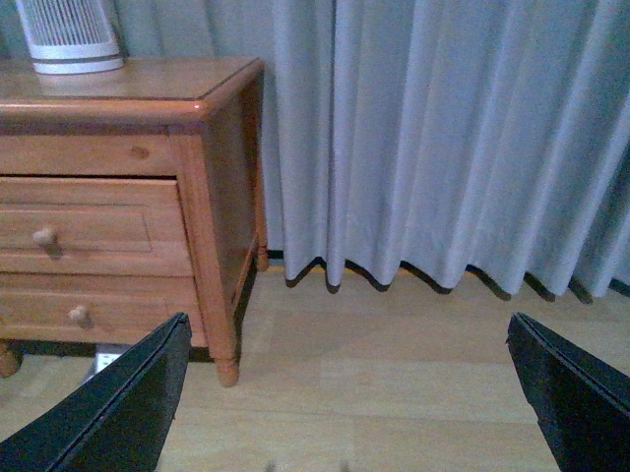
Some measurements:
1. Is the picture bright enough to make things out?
Yes, the lighting is soft and even, and the main things are easy to make out.
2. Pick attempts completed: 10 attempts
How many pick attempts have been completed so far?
10 attempts
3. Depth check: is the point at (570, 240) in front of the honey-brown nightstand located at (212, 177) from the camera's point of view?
no
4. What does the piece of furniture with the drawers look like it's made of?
It appears to be made of wood.
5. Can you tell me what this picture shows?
A brown chest of drawers with a white ribbed object on top stands beside long blue-grey curtains on a pale floor, with two dark gripper fingers at the lower edges.
